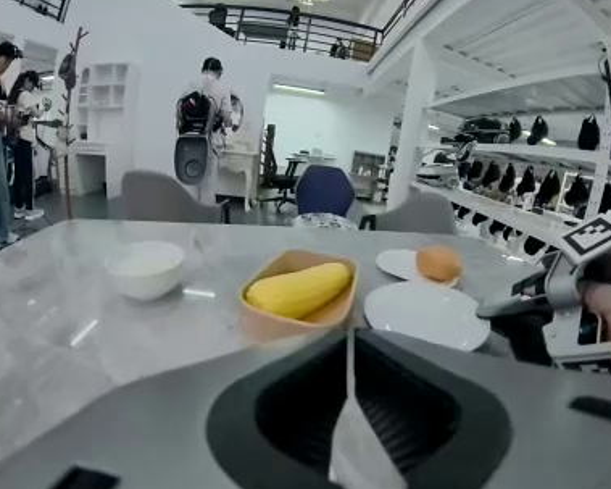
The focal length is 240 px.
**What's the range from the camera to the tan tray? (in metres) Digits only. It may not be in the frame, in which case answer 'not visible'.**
0.236

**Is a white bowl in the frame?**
Yes

